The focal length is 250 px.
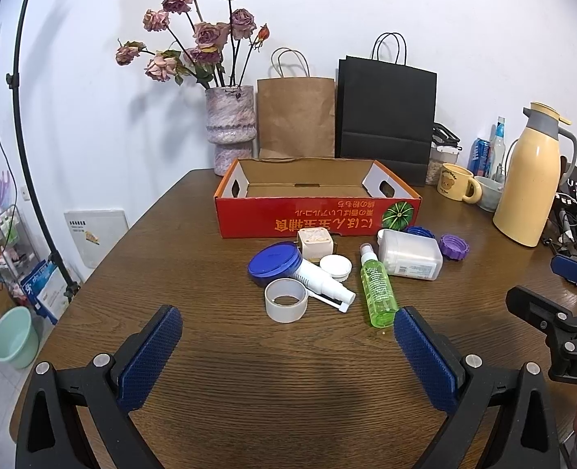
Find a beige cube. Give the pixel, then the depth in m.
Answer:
(316, 242), 0.324 m

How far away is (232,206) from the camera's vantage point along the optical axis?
0.352m

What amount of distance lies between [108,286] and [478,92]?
1.059 m

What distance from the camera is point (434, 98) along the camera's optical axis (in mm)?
492

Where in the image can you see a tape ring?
(286, 300)

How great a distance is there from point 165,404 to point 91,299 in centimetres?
19.1

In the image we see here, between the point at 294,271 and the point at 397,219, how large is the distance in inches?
8.09

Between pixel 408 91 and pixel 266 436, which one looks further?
pixel 408 91

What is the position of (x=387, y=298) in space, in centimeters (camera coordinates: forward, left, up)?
(23.8, -10.1, -6.6)

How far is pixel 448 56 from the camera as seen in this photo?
500mm

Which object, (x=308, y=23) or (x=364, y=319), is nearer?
(x=364, y=319)

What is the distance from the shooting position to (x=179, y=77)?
0.453 m

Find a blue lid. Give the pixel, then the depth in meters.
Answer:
[274,262], 0.285 meters

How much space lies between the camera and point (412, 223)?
0.386 m

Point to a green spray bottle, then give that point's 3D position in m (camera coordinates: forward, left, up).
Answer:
(377, 290), at (0.247, -0.094, -0.059)

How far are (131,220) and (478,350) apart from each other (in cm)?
105.5

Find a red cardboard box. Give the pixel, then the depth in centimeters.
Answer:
[318,219], 37.0 centimeters

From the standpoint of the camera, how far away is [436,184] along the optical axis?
0.622 m

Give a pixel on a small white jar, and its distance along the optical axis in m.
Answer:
(336, 267), 0.305 m

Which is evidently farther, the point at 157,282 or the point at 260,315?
the point at 157,282

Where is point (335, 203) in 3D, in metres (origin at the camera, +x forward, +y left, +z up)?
(0.356, -0.068, 0.045)

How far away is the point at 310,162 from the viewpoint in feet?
1.789

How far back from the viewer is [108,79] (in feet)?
1.804
